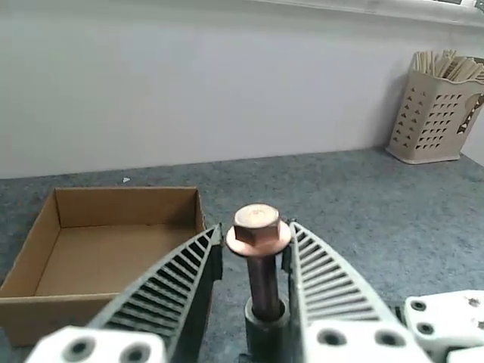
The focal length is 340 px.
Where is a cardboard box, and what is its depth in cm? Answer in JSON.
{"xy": [94, 238], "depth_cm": 37.1}
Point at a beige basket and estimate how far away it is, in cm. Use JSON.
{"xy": [439, 110], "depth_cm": 58.7}
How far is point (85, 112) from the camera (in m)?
0.446
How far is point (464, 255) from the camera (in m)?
0.422
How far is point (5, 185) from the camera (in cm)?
43.9
